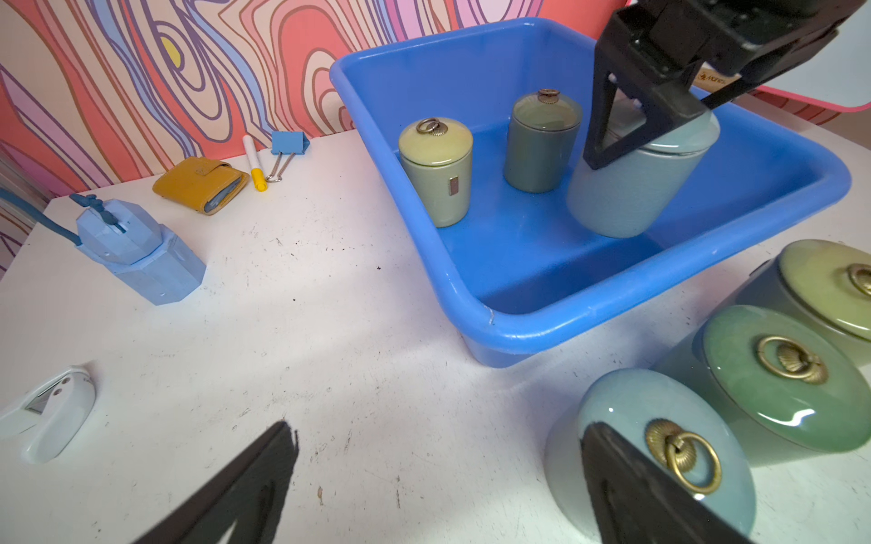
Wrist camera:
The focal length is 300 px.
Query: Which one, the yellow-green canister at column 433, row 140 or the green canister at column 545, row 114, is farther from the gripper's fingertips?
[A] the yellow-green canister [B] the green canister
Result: B
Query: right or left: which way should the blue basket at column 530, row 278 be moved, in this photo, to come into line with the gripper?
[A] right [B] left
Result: B
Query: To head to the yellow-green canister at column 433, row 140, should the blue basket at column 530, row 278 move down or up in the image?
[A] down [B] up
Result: B
